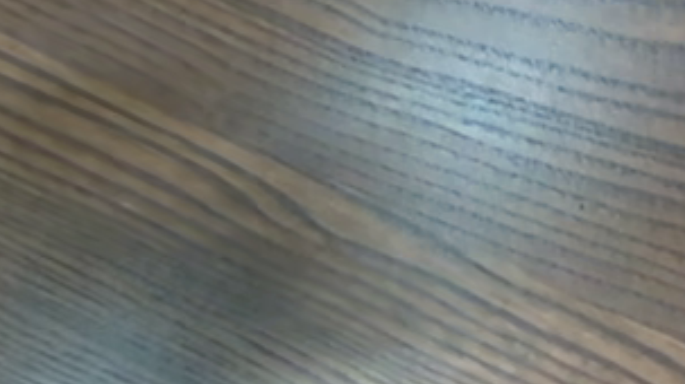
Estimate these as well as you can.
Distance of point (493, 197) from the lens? It's about 9.1 inches away.
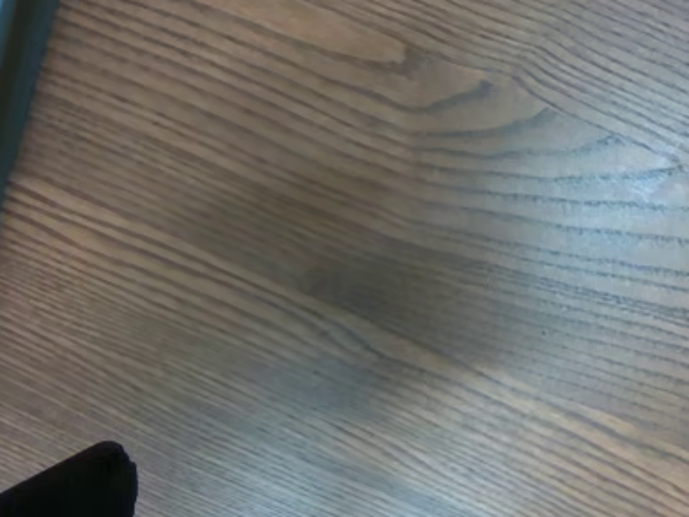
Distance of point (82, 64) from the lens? It's about 11.3 inches away.
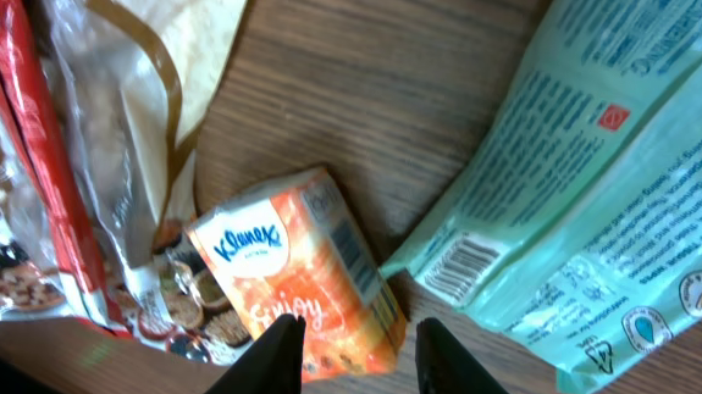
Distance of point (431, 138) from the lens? It's about 4.9 inches away.
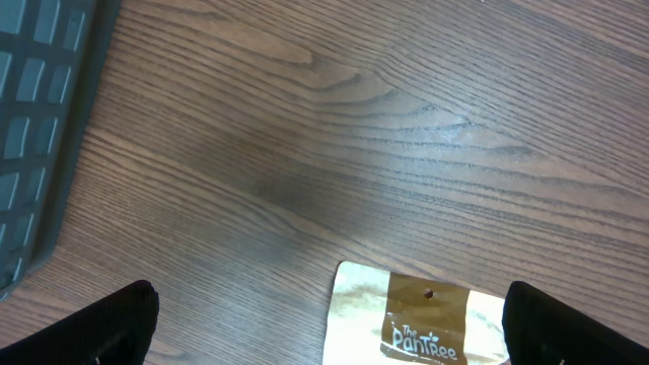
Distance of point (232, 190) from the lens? It's about 10.8 inches away.
